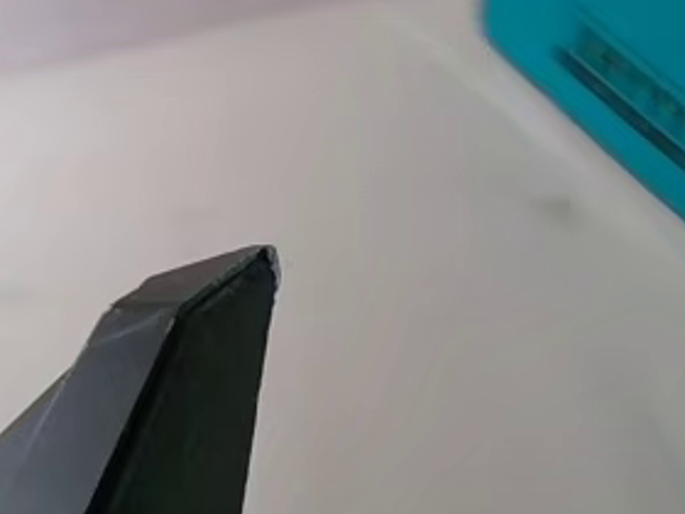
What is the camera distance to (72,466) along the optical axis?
68 millimetres

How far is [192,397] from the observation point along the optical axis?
3.14 inches

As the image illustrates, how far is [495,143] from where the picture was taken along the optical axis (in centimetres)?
27.7

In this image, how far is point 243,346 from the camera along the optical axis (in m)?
0.10

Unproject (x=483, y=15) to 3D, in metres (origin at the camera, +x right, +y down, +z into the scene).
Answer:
(0.045, -0.077, 0.302)

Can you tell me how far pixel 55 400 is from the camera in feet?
0.24

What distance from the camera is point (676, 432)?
21.1cm

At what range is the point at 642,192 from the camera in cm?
26.1

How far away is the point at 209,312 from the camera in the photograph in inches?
3.36

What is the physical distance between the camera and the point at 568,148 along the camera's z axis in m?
0.27

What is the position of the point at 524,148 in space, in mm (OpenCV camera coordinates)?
(53, -32, 275)
